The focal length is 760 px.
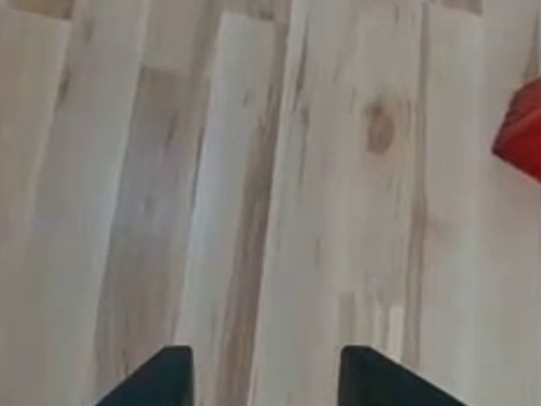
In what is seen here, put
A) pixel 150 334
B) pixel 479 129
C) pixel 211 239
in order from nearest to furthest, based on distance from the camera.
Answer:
pixel 150 334 < pixel 211 239 < pixel 479 129

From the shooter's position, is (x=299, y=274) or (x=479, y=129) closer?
(x=299, y=274)

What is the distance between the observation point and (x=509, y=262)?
481mm

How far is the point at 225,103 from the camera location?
45.9 centimetres

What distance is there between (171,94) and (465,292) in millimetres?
213

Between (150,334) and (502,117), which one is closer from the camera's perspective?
(150,334)

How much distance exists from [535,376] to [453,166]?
13.7 centimetres

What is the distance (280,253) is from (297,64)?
123mm

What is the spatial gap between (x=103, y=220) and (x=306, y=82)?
15.6 centimetres

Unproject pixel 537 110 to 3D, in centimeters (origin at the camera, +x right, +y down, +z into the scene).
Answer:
(16.1, -5.5, 47.7)

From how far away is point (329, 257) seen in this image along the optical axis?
44.8cm

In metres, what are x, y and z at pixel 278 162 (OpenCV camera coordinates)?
(0.004, -0.024, 0.457)

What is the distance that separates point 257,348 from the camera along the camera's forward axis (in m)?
0.418

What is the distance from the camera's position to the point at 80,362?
389mm

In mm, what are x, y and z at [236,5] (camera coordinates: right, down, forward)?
(-22, -123, 482)

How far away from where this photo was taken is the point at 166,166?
436 mm

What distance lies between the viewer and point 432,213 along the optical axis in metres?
0.476

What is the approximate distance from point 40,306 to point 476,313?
257 millimetres

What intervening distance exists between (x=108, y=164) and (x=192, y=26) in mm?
105

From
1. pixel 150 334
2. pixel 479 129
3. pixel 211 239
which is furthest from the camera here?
pixel 479 129

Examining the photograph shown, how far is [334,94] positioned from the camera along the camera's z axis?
19.00 inches

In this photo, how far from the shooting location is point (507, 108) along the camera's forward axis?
0.516m

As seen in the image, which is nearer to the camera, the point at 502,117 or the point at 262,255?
the point at 262,255
